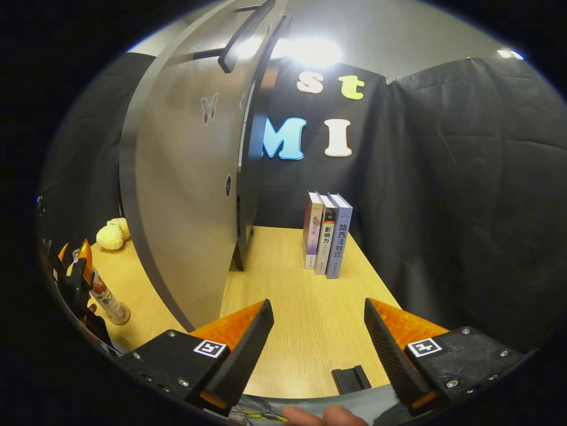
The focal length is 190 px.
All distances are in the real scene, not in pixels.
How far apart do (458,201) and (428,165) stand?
0.809 ft

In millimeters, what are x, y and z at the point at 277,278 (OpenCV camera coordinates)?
(-23, 222, 539)

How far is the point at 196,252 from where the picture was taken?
198 mm

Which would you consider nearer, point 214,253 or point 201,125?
point 201,125

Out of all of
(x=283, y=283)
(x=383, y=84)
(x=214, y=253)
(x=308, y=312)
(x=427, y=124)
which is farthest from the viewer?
(x=383, y=84)

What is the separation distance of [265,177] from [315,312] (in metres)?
0.78

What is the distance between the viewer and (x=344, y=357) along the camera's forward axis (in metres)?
0.28

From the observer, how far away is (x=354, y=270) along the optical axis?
0.57 m

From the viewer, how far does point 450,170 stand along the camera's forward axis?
51.7 cm

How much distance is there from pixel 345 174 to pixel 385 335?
1.02 m

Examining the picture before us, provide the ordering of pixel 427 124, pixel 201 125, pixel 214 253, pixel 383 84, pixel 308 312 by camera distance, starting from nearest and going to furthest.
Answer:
pixel 201 125, pixel 214 253, pixel 308 312, pixel 427 124, pixel 383 84

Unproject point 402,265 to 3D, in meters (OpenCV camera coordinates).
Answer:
(0.546, 0.281, 0.718)

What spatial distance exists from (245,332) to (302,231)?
0.74 m

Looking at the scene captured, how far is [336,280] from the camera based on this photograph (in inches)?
20.90

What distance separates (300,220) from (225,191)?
734 millimetres

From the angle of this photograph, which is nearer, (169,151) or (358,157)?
(169,151)

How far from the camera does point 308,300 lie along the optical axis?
0.45m

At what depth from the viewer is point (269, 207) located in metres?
1.01

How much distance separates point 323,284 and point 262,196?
0.64 meters

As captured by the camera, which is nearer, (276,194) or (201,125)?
(201,125)

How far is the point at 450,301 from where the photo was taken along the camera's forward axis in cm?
45.0

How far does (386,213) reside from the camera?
2.762 feet

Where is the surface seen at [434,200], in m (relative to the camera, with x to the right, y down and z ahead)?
(0.630, -0.068, 0.606)
